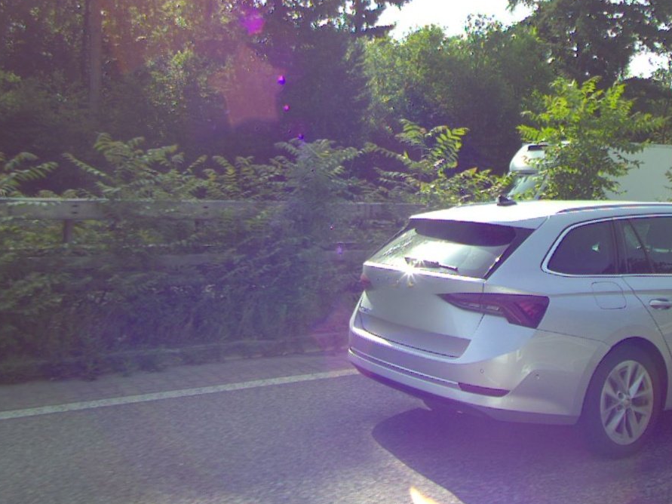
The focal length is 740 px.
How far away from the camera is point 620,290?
14.4ft

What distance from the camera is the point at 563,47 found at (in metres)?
47.5

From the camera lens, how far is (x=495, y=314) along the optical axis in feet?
12.8

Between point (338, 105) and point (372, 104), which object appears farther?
point (372, 104)

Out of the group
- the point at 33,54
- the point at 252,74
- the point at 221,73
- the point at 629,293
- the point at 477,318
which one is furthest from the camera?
the point at 33,54

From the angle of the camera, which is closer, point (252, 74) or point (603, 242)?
point (603, 242)

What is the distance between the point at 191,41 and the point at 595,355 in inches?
1497

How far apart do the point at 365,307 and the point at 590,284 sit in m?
1.60

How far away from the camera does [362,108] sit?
121ft

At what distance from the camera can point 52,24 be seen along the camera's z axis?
48.8 metres

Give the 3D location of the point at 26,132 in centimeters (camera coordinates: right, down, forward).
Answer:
(-1390, -516, 3281)

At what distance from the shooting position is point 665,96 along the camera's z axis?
4873cm

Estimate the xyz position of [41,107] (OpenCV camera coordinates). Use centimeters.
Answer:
(-1307, -616, 3241)

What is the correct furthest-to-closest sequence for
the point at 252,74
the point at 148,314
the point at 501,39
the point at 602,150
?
the point at 501,39, the point at 252,74, the point at 602,150, the point at 148,314

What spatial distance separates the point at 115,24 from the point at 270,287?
45.9 metres

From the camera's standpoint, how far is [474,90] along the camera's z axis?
38.8 m

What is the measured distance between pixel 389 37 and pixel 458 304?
3916 centimetres

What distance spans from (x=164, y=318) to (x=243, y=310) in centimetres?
33

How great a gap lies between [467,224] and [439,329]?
63cm

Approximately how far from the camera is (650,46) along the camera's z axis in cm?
4607

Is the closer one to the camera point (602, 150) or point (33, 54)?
point (602, 150)

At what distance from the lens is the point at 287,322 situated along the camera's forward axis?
3246 millimetres

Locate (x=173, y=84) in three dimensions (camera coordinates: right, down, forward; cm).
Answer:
(-720, -710, 3238)
